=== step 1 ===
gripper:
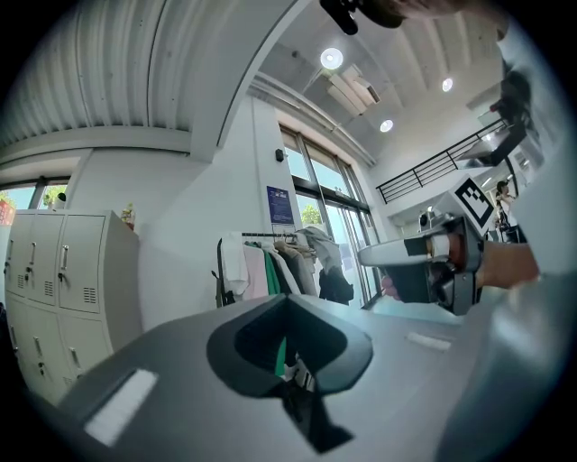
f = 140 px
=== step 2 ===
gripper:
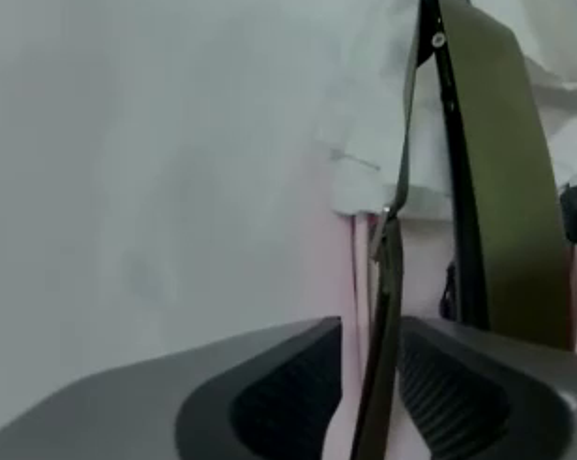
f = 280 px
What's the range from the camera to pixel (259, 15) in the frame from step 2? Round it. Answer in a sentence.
It's 1 ft away.

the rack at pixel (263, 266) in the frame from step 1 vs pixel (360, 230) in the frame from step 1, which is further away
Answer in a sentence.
My answer is pixel (360, 230) in the frame from step 1.

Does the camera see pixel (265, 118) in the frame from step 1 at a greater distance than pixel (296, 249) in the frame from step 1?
yes

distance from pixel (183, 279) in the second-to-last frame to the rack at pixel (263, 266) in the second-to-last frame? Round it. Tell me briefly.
Straight line: 2 ft.

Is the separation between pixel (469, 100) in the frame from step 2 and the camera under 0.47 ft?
yes

